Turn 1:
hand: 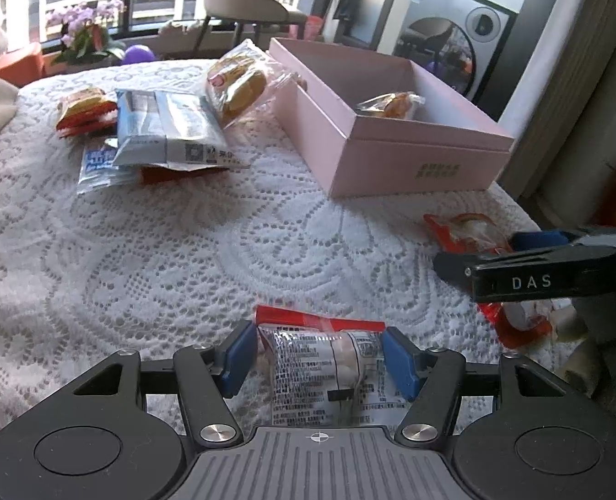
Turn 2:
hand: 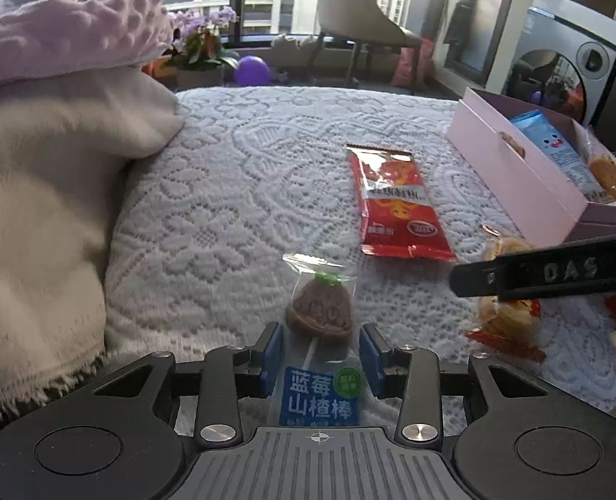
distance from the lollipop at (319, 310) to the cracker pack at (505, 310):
10.3 centimetres
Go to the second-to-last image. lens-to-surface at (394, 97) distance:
29.4 centimetres
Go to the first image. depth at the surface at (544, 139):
96.3 centimetres
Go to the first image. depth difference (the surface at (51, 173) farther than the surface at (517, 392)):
13.6 centimetres
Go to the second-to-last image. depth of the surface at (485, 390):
8.5 centimetres
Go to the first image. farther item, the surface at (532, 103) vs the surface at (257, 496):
The surface at (532, 103)
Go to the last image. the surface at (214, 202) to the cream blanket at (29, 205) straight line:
13.3 centimetres
